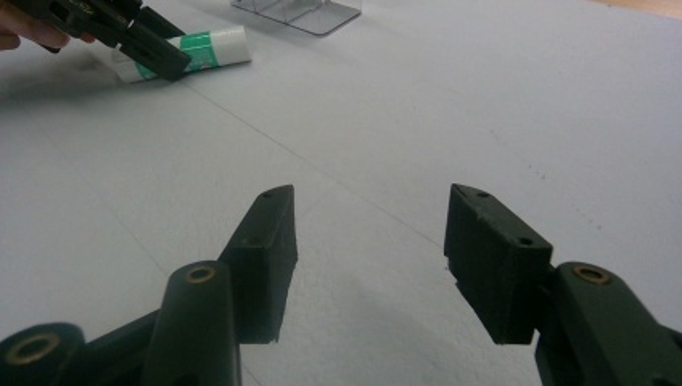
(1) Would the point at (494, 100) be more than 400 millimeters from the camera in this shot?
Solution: No
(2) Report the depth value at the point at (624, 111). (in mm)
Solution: Along the camera's viewing axis, the point at (624, 111) is 211 millimeters out.
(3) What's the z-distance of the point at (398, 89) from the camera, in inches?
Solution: From the lens, the point at (398, 89) is about 9.4 inches away.
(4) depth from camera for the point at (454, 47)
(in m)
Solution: The point at (454, 47) has a depth from the camera of 0.268 meters.
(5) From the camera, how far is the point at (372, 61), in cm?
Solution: Seen from the camera, the point at (372, 61) lies at a depth of 26.2 centimeters.
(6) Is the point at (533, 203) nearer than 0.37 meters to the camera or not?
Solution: Yes
